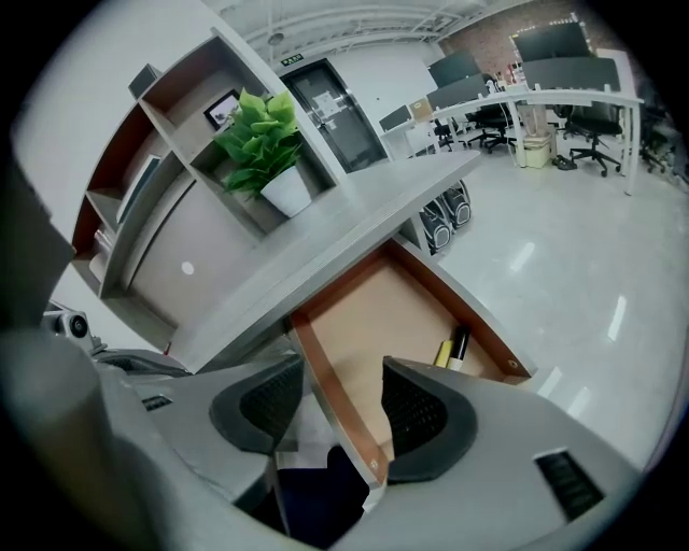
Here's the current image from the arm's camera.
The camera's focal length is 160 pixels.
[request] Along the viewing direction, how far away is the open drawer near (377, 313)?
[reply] 22.2 centimeters
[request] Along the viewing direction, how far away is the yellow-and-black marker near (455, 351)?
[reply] 15.6 centimeters
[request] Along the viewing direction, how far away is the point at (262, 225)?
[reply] 47.5 centimeters
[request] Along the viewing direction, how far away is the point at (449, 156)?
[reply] 13.9 centimeters
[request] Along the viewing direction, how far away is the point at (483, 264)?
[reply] 72.8 centimeters
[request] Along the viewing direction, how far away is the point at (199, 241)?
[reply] 42.2 centimeters
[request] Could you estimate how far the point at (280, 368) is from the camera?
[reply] 7.7 centimeters
